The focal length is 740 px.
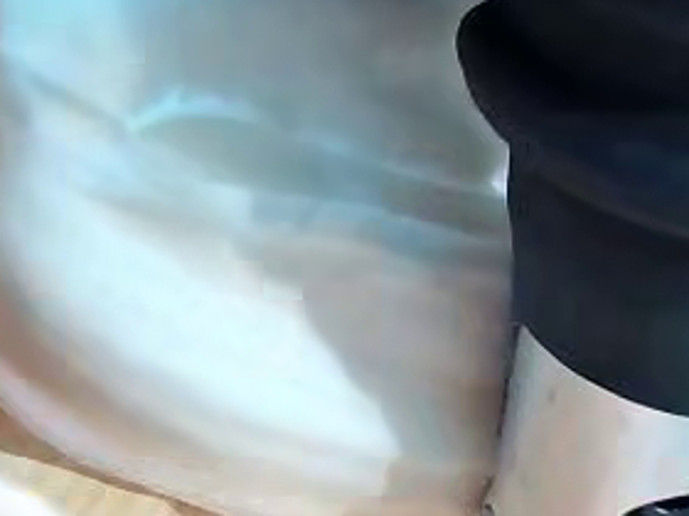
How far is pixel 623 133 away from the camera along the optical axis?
5.9cm

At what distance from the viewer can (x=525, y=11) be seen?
0.06m

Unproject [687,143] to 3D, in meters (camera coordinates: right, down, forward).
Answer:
(0.027, -0.009, 0.057)

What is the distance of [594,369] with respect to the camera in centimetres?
6.6

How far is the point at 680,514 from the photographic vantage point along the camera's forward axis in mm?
70

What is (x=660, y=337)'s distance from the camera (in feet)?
0.21

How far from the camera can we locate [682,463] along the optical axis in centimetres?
6.7

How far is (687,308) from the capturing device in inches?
2.51

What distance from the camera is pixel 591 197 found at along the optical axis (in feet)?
0.20

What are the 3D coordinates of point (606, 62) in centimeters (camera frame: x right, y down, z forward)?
(2.1, -1.5, 5.8)

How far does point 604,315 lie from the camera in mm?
65
